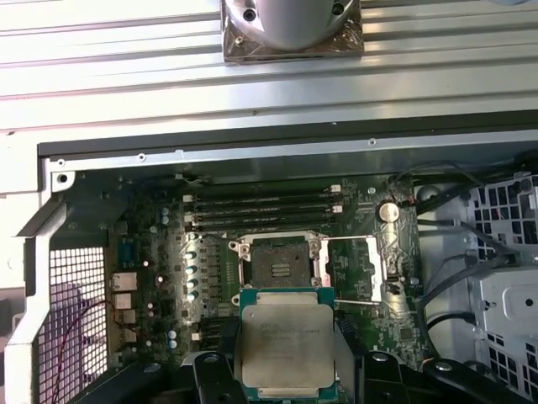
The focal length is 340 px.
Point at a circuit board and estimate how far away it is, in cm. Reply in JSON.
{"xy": [152, 253], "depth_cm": 34.3}
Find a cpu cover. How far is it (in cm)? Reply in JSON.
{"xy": [353, 263], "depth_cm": 33.9}
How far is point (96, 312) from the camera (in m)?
0.29
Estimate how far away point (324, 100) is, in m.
0.37
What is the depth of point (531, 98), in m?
0.36
